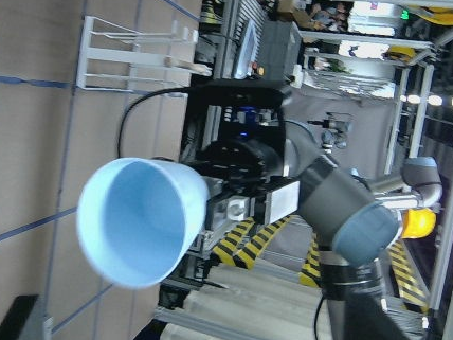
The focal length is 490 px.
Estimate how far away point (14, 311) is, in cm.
13.1
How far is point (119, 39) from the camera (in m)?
1.016
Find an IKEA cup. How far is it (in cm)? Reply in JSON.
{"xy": [141, 211], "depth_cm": 35.7}
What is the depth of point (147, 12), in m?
1.134
